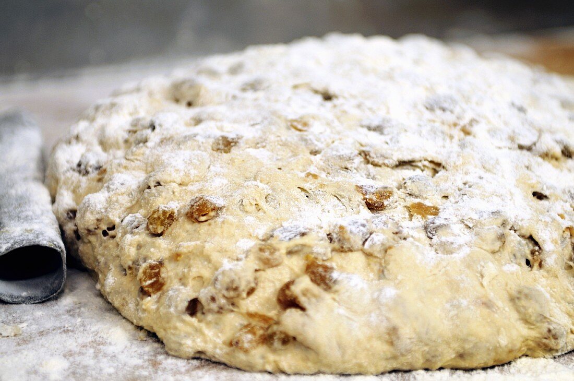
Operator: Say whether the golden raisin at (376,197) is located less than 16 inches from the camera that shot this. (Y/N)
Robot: Y
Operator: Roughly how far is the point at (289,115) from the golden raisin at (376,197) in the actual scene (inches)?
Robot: 2.2 inches
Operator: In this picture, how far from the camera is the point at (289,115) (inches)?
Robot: 10.9 inches
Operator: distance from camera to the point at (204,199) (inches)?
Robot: 9.4 inches
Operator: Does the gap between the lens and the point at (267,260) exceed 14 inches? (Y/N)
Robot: N
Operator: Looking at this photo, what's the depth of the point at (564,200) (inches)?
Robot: 10.1 inches
